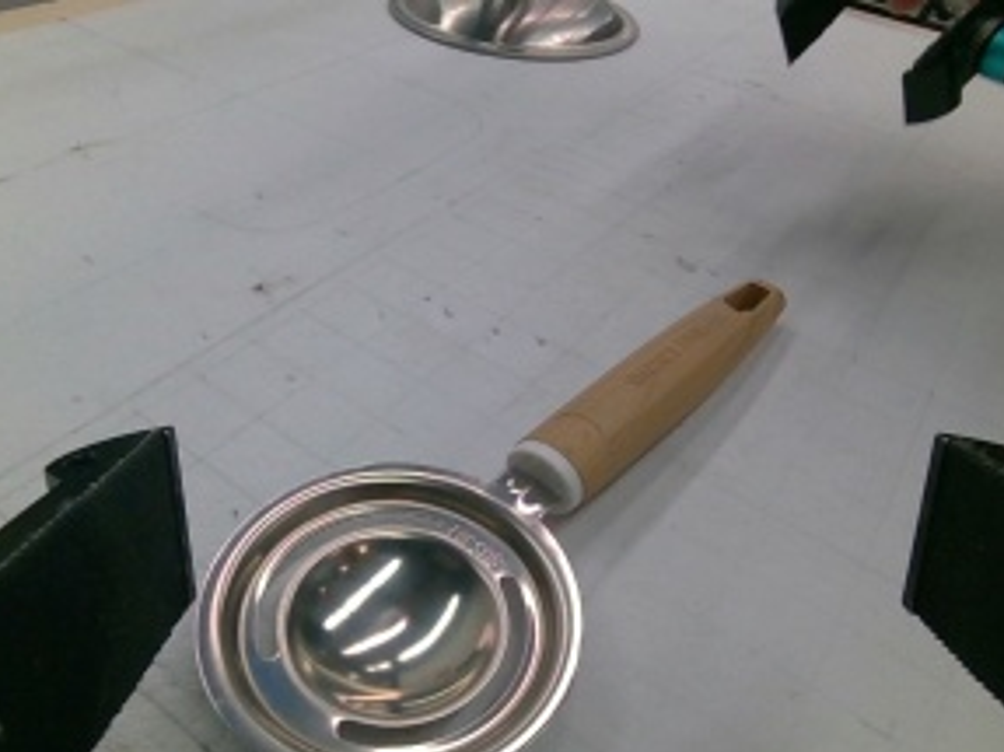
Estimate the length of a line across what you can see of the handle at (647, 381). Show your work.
Real size ≈ 2.1 cm
Edge pixels: (628, 359), (680, 420)
Size in the image = sqrt((680 - 628)^2 + (420 - 359)^2) = 80 px
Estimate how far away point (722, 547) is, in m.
0.18
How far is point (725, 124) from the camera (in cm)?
36.9
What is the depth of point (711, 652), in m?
0.16
